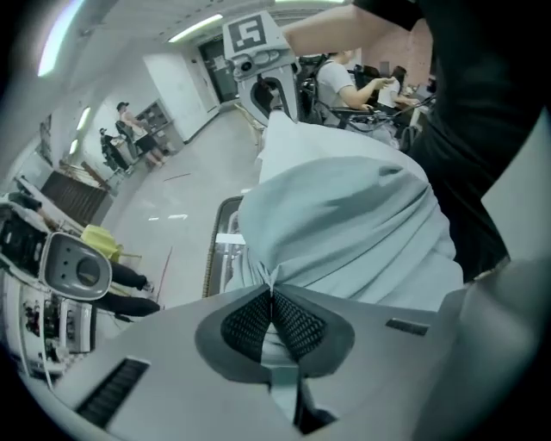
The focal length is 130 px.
Say the depth of point (207, 151).
2.12 meters.

Do you think point (165, 226) or point (164, 173) is closer to the camera?
Point (165, 226).

depth from camera for point (215, 139)
2.34 meters.

camera to point (235, 160) distance pls
1.73 meters.

